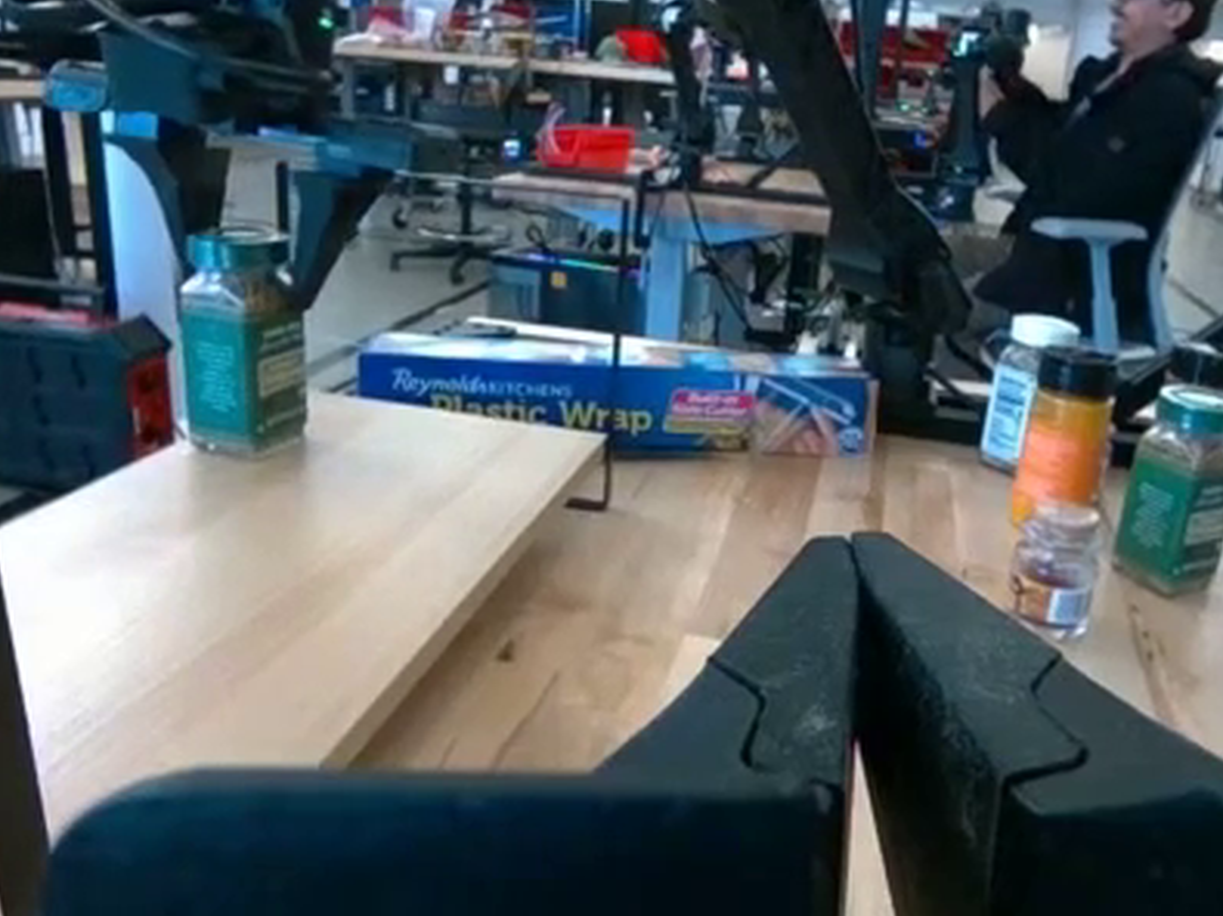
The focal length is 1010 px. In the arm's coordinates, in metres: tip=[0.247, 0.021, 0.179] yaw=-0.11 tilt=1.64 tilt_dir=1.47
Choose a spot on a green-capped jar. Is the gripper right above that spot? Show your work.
Green-capped jar: at (233, 301)
Going straight down, the gripper lands: below the image
Offset right in the image ~ -0.248 m
Offset up in the image ~ 0.359 m
Image right, in the arm's axes = (cos(yaw), sin(yaw)) = (cos(-0.11), sin(-0.11)) = (0.994, -0.110)
Image up, in the arm's axes = (-sin(yaw), cos(yaw)) = (0.110, 0.994)
Move = offset right * image right + offset up * image up = -0.248 * (0.994, -0.110) + 0.359 * (0.110, 0.994) = (-0.207, 0.384) m
Goal = tip + move = (0.247, 0.021) + (-0.207, 0.384) = (0.040, 0.405) m
Length of the move = sqrt((-0.207)**2 + 0.384**2) = 0.436 m
Lined up (within 0.02 m)? 0.436 >= 0.02, so no
